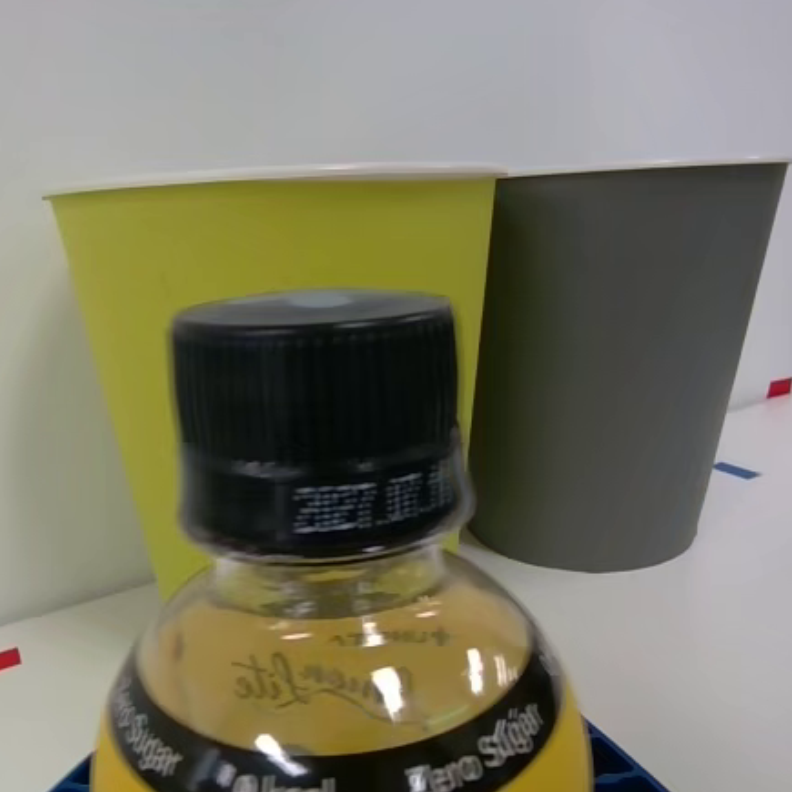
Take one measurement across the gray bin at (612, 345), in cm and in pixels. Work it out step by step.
Actual size ≈ 22.8 cm
Edge pixels: (600, 570), (642, 170)
Size in the image = √((642 − 600)² + (570 − 170)²) = 402 px
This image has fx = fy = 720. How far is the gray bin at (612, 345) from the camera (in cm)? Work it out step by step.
Distance from the camera = focal length × actual size ÷ size in the image = 720 × 22.8 ÷ 402 = 40.8 cm
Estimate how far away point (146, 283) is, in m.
0.27
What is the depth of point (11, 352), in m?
0.38
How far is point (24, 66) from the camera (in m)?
0.34
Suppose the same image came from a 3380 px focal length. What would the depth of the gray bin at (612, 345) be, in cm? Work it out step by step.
Distance from the camera = focal length × actual size ÷ size in the image = 3380 × 22.8 ÷ 402 = 191.7 cm
